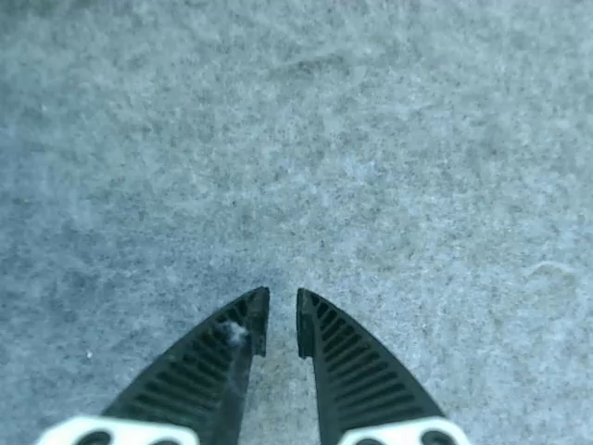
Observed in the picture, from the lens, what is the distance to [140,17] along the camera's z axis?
16.0 cm
